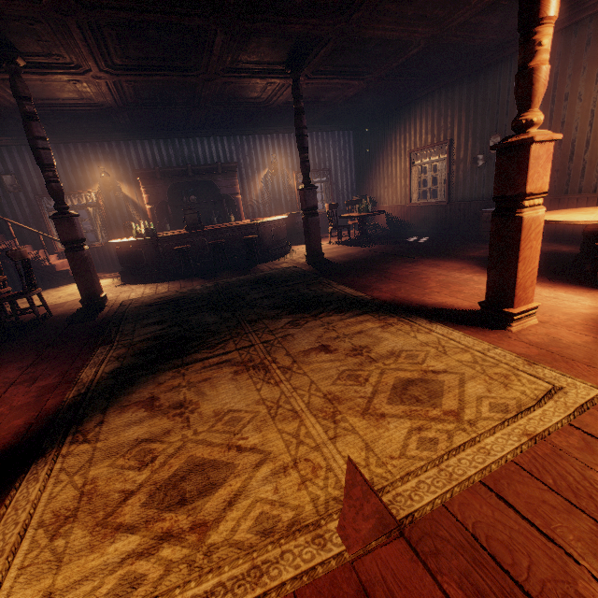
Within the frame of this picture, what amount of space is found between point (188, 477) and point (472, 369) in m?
2.08

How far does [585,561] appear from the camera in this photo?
1.11 m

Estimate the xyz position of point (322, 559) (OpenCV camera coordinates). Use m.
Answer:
(0.10, 1.05, 1.21)

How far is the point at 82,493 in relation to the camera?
1.63 m

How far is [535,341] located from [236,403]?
257 centimetres

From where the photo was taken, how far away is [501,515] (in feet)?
4.26

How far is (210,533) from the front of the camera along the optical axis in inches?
53.0

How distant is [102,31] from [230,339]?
4698 mm

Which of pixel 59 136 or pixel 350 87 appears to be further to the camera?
pixel 59 136

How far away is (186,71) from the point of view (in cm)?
563

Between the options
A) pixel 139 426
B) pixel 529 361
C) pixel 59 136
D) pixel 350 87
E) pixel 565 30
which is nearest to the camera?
pixel 139 426

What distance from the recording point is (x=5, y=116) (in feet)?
21.8

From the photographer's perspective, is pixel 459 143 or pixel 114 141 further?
pixel 114 141

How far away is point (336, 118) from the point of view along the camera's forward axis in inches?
409

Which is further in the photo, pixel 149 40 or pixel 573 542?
pixel 149 40

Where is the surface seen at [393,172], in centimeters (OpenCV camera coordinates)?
(323, -431, 1017)

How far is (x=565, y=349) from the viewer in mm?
2416

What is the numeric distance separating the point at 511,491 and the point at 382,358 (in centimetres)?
127

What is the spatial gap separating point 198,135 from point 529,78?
31.6 ft

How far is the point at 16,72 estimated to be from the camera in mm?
4371

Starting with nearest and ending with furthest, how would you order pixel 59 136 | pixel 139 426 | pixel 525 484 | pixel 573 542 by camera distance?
pixel 573 542 → pixel 525 484 → pixel 139 426 → pixel 59 136

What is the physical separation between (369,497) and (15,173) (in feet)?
38.1

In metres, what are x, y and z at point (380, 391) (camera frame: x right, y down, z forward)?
(0.59, 0.67, 2.15)
